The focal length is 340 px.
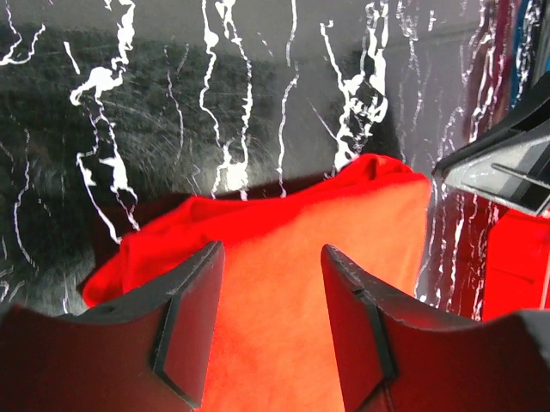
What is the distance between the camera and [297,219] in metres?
0.182

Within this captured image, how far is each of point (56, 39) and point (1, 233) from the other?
7.7 centimetres

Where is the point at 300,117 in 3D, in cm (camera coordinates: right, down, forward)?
(1.5, -5.8, 21.1)

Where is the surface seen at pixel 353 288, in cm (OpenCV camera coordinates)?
(2.2, 2.3, 9.6)

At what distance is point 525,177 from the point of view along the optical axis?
243 millimetres

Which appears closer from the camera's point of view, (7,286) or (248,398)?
(7,286)

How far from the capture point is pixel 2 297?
131 mm

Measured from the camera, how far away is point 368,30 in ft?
0.765

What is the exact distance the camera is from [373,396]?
77mm

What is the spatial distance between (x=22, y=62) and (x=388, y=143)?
9.57 inches

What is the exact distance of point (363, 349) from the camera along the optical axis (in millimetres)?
85

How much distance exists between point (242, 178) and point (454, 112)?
0.854 ft

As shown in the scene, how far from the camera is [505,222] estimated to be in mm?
474

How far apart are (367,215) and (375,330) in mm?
152

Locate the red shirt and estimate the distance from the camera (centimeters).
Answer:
(284, 258), 18.2 centimeters

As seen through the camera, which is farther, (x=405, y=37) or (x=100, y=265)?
(x=405, y=37)

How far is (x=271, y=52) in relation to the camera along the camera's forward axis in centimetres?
18.8

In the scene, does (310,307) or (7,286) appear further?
(310,307)
